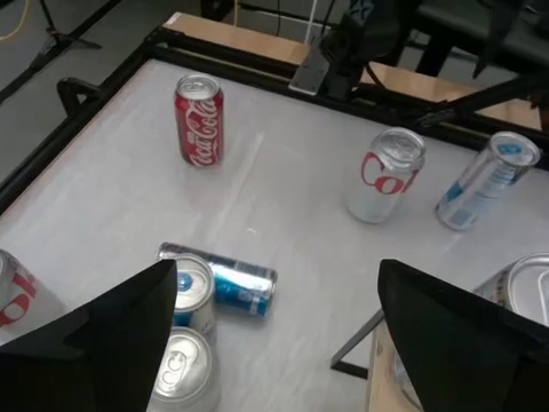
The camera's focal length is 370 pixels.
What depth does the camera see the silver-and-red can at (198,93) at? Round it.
Somewhere near 46 centimetres.

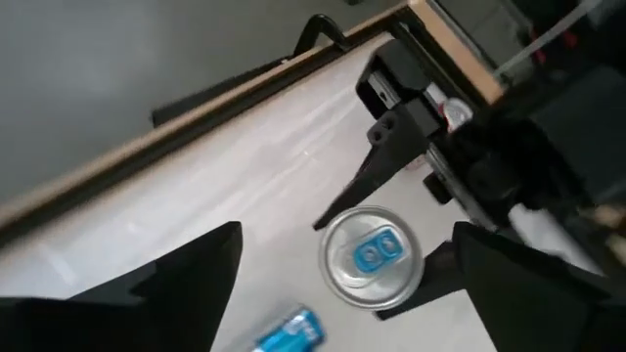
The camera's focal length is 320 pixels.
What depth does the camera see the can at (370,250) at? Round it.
Somewhere near 16 centimetres.

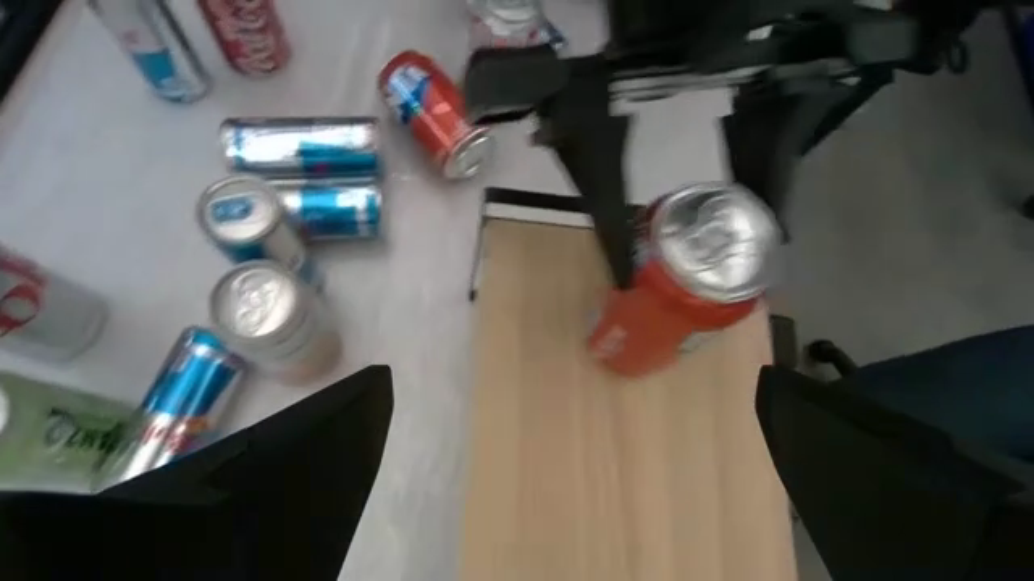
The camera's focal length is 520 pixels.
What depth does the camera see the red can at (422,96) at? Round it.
Somewhere near 48 centimetres.

